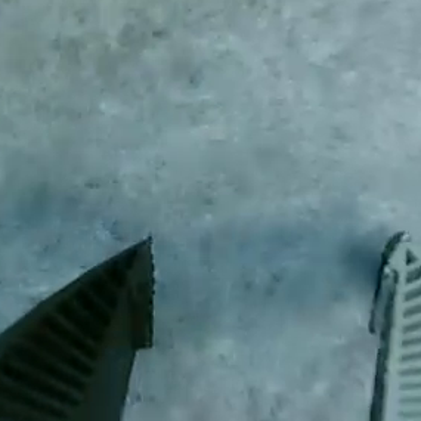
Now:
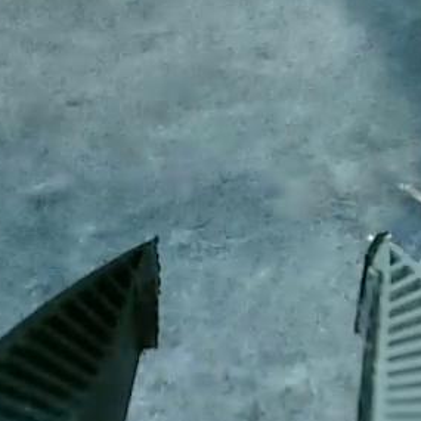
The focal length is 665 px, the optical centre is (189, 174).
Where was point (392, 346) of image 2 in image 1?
on the gripper
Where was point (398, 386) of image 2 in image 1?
on the gripper
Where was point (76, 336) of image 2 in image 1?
on the gripper
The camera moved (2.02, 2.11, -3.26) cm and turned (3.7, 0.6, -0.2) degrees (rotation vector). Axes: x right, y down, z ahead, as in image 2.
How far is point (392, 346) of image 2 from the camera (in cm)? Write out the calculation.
In image 1: it moves with the camera, so can't triangulate
Estimated depth ≈ 9.8 cm
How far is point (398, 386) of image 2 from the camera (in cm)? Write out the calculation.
In image 1: it moves with the camera, so can't triangulate
Estimated depth ≈ 9.0 cm
